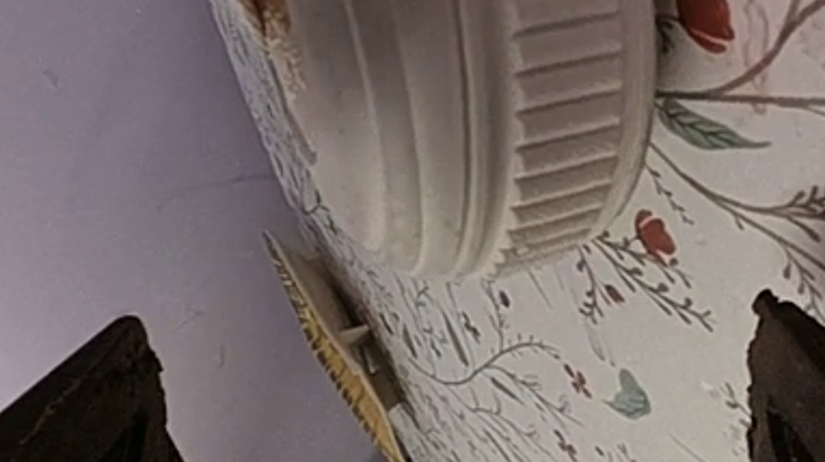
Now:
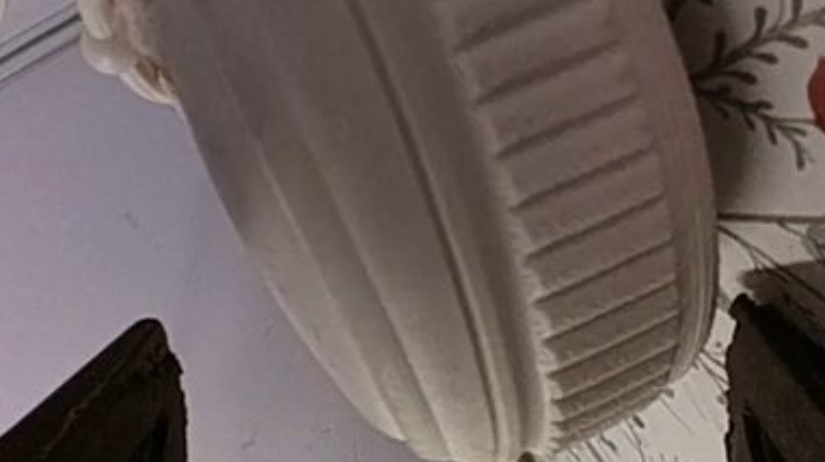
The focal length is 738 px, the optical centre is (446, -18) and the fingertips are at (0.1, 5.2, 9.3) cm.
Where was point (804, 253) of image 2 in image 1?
[659, 122]
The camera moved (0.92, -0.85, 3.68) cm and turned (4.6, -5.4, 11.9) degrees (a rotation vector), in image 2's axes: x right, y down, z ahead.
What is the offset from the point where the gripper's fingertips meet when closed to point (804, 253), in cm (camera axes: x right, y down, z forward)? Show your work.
Match in image 1: (659, 122)
Lens distortion: too large to triangulate
Depth by eye ≈ 7.7 cm
Right of the camera ≈ 4.3 cm
Down from the camera ≈ 3.2 cm
From the fingertips = (right, down, depth) − fingertips = (4.3, 3.2, 7.7) − (0.1, 5.2, 9.3) = (4.2, -2.0, -1.6) cm
Would closing now pinch that exact spot? no
